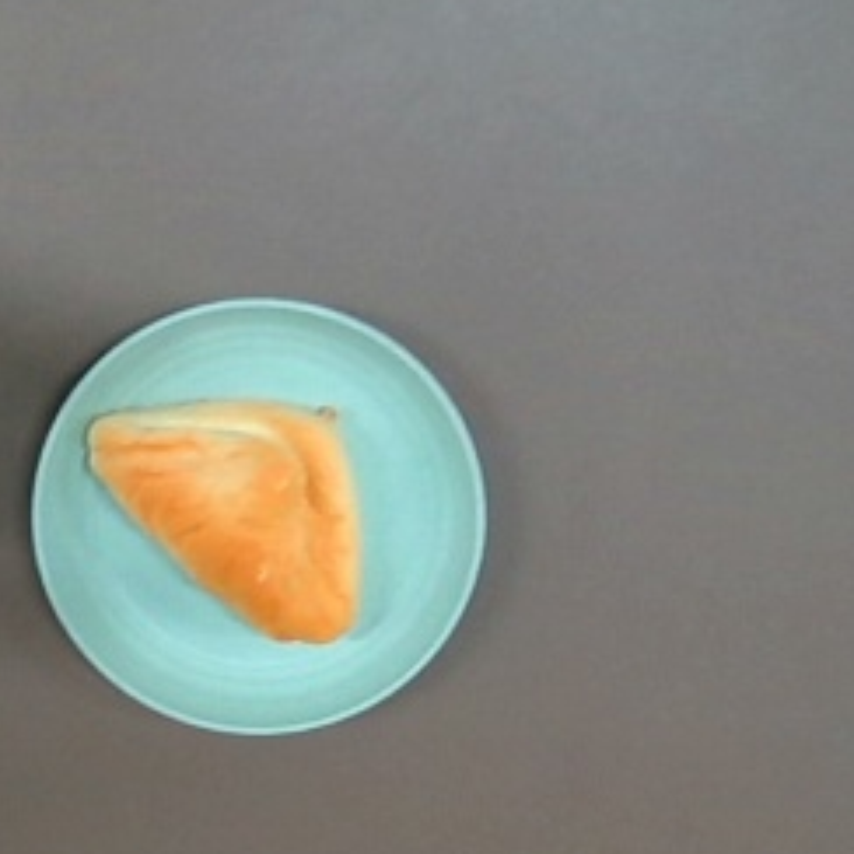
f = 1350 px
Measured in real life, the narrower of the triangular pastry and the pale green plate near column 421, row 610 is the triangular pastry.
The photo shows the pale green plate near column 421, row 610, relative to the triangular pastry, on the right.
